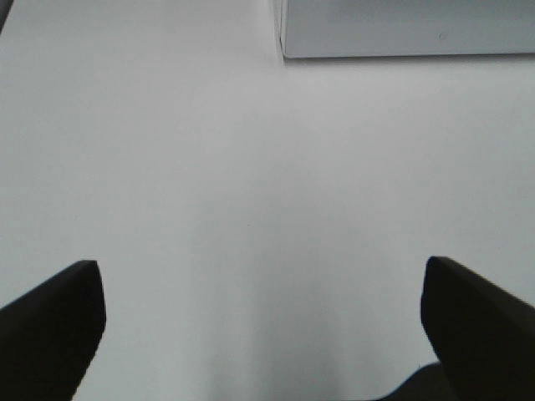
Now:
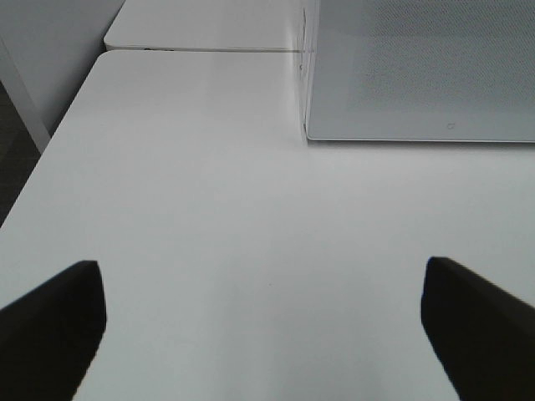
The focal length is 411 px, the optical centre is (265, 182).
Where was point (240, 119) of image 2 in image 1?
[207, 35]
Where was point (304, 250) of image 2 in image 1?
[284, 184]
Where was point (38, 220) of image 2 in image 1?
out of view
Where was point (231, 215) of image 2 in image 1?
[202, 149]
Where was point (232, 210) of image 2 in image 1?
[204, 143]
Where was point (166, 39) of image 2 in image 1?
out of view
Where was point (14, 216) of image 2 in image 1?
out of view
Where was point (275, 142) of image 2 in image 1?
[248, 62]
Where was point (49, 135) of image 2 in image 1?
out of view
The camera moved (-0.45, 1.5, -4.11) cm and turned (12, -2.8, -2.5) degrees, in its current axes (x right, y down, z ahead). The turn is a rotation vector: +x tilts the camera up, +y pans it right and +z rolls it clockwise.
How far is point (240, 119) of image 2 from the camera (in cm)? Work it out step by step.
In image 1: (207, 35)
Lens distortion: small
With the camera's turn undone = (207, 35) rotated by (-12, 2.8, 2.5) degrees = (234, 125)
Disparity in x = 234 - 240 = -6 px, too small to triangulate
Depth by eye ≈ 57.4 cm
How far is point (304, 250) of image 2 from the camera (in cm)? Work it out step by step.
In image 1: (284, 184)
Lens distortion: small
With the camera's turn undone = (284, 184) rotated by (-12, 2.8, 2.5) degrees = (303, 273)
Disparity in y = 273 - 250 = 23 px
Pixels from centre = 273 - 182 = 91 px
Depth = (focal length × move down - pixels from centre × move ahead) / disparity = (411 × 1.5 - 91 × (-4.11)) / 23 = (616.5 - (-374.01)) / 23 = 990.51 / 23 = 43.1 cm
